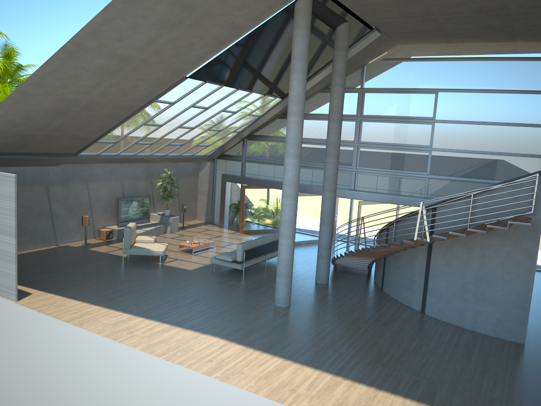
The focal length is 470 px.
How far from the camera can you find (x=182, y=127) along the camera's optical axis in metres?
15.0

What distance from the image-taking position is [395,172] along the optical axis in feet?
51.4

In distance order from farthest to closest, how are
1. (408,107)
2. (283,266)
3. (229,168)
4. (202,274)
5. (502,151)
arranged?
(229,168) → (408,107) → (502,151) → (202,274) → (283,266)

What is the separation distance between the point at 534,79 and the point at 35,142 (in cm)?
1419

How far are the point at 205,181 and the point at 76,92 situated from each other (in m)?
10.6

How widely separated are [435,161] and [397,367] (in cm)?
859

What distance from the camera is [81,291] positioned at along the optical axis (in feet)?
36.3

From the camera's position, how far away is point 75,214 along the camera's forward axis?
51.3 ft

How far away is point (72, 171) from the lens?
15309 mm

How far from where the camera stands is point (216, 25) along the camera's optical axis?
9.91 metres

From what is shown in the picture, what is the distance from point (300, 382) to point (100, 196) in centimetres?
1141

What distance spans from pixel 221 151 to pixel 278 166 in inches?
108

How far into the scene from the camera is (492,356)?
29.4ft

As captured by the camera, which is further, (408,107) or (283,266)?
(408,107)

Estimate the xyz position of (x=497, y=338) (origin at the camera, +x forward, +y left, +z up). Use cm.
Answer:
(988, -478, -285)

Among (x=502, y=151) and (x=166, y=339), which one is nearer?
(x=166, y=339)

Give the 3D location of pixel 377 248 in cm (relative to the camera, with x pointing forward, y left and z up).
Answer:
(1063, -243, -104)

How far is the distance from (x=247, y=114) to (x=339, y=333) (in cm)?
905

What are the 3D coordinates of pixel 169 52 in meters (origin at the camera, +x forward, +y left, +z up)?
(10.25, 2.21, 3.30)

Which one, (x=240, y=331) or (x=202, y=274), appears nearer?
(x=240, y=331)

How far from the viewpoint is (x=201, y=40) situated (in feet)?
33.8

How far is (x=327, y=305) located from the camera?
11216 mm

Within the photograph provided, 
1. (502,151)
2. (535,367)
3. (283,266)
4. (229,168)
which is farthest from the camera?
(229,168)
